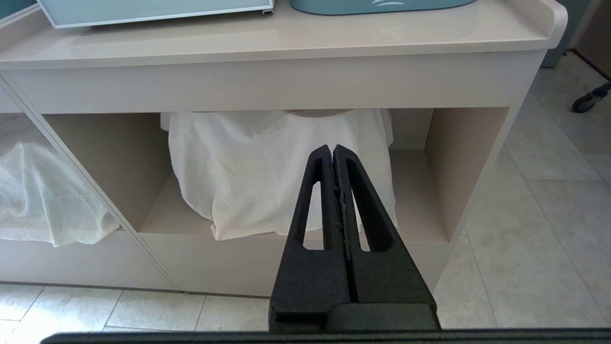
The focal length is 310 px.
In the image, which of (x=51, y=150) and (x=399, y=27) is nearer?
(x=399, y=27)

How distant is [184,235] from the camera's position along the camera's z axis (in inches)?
32.84

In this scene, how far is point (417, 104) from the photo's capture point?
0.48m

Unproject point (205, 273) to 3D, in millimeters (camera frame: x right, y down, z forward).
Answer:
(-318, 322, 984)

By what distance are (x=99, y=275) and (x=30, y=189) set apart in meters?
0.40

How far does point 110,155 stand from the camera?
2.448 feet

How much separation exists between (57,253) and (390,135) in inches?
42.58

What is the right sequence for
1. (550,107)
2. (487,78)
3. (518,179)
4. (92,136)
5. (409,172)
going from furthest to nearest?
(550,107), (518,179), (409,172), (92,136), (487,78)

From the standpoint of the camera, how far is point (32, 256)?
1015 millimetres

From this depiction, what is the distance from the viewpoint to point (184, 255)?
0.91 metres

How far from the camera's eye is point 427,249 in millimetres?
775

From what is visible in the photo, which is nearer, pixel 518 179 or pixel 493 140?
pixel 493 140

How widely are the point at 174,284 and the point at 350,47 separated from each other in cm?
101.1

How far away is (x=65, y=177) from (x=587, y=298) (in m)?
1.67

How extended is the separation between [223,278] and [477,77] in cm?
90.2

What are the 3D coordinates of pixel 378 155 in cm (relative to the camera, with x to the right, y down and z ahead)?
(16.8, -3.7, 71.7)

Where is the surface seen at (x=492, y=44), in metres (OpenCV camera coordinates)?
(0.241, -0.164, 0.394)

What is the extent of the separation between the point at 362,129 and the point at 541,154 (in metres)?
1.29

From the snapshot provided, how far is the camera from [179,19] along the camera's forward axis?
1.797 ft

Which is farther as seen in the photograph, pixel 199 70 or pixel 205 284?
pixel 205 284

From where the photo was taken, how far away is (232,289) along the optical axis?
41.80 inches

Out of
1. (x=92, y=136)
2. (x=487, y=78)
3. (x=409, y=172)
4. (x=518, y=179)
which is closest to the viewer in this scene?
(x=487, y=78)

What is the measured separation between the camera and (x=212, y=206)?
2.711 ft
